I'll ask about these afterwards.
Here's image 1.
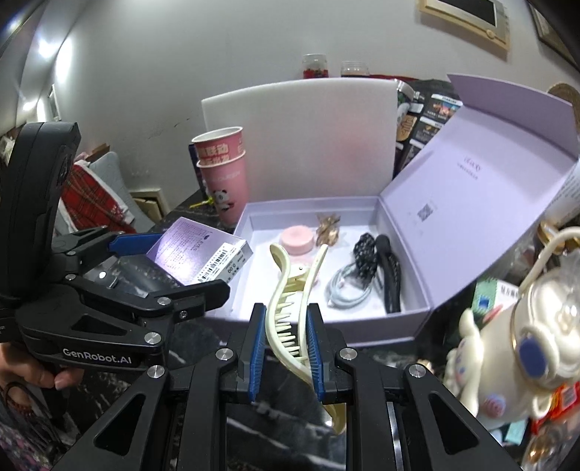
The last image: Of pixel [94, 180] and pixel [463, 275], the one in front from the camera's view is pixel [463, 275].
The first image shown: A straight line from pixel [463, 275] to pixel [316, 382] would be 18 cm long.
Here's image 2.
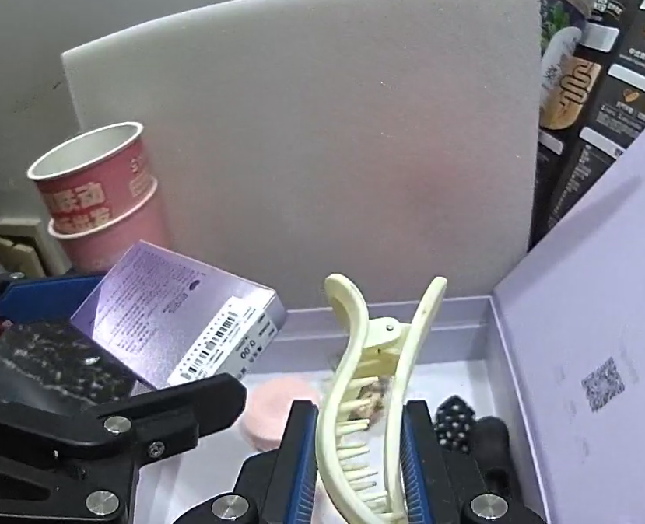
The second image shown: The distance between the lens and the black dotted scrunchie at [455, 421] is 25 cm.
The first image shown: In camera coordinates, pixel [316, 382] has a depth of 7 cm.
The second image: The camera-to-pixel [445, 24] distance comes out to 21 cm.
